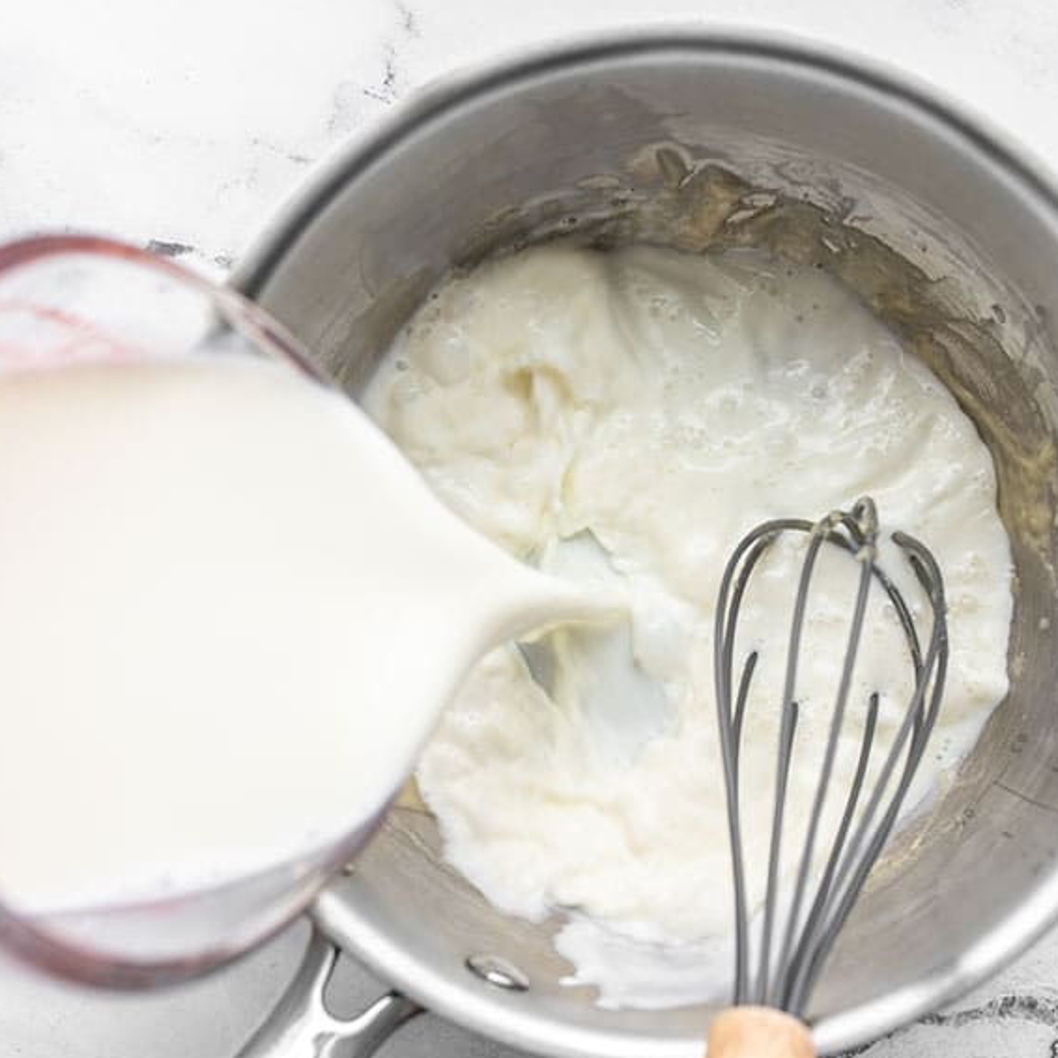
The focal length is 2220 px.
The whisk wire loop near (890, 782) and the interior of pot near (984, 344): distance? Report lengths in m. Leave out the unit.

0.089

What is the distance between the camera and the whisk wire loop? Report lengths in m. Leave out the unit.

0.447

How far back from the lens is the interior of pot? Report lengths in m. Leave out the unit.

0.438

